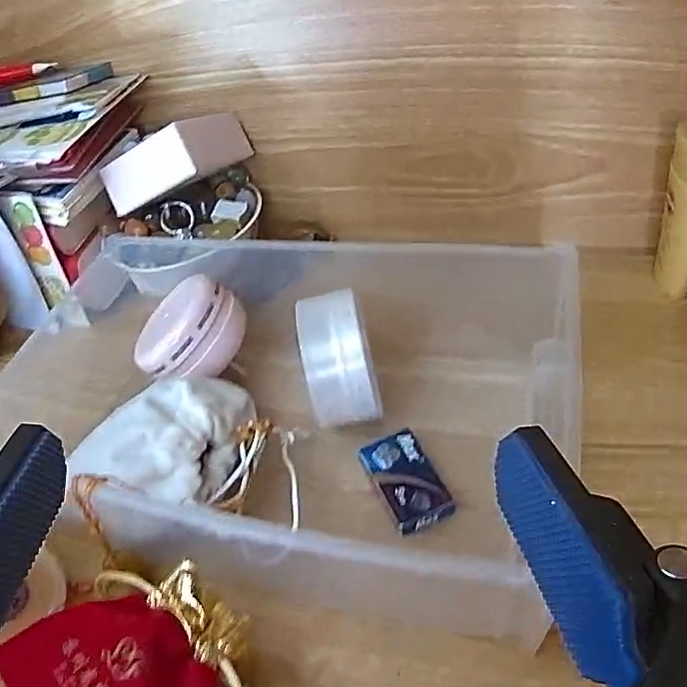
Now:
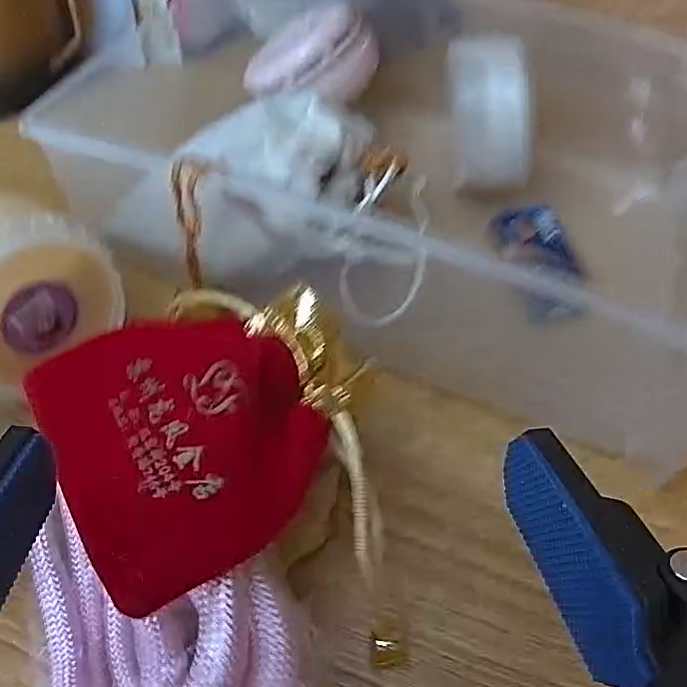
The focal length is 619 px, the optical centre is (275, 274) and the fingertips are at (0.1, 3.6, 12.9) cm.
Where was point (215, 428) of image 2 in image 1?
out of view
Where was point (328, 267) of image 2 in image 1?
[211, 536]
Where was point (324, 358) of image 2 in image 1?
[206, 621]
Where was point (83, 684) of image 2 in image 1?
out of view
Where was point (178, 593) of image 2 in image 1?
out of view
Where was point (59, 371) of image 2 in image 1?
[15, 649]
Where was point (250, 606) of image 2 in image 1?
out of view
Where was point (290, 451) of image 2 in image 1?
out of view
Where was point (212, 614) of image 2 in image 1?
out of view
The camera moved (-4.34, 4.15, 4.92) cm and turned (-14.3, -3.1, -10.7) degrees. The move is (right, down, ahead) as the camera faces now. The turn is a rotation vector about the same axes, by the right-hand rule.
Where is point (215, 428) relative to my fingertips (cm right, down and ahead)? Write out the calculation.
Same point in image 1: out of view, so can't triangulate
Depth by eye ~ 13.9 cm
Right of the camera = (x - centre x) * depth / focal length = (215 - 275) * 13.9 / 619 = -1.3 cm
Down from the camera = (y - centre y) * depth / focal length = (428 - 274) * 13.9 / 619 = 3.5 cm
From the fingertips = (right, down, depth) - fingertips = (-1.3, 3.5, 13.9) - (0.1, 3.6, 12.9) = (-1.4, -0.1, 1.0) cm
Between the fingers? maybe
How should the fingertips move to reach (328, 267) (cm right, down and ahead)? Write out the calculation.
Same point in image 1: (211, 536)
Lens distortion: too large to triangulate
Depth by eye ~ 18.7 cm
Right of the camera = (x - centre x) * depth / focal length = (328 - 275) * 18.7 / 619 = 1.6 cm
Down from the camera = (y - centre y) * depth / focal length = (267 - 274) * 18.7 / 619 = -0.2 cm
From the fingertips = (right, down, depth) - fingertips = (1.6, -0.2, 18.7) - (0.1, 3.6, 12.9) = (1.5, -3.8, 5.8) cm
Between the fingers? no
